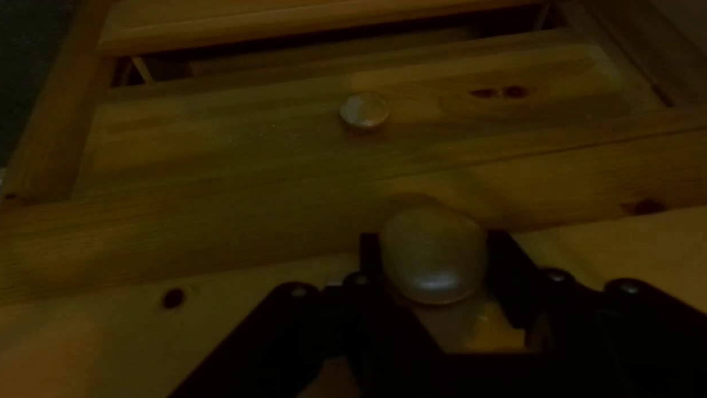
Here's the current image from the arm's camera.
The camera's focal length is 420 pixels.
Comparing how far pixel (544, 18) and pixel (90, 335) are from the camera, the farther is pixel (544, 18).
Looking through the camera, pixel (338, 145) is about 14.6 inches away.
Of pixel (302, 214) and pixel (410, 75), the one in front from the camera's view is pixel (302, 214).
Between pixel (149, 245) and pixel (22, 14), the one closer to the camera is pixel (149, 245).
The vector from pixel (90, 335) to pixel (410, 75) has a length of 13.8 inches.
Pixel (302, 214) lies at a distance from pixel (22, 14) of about 30.1 inches.
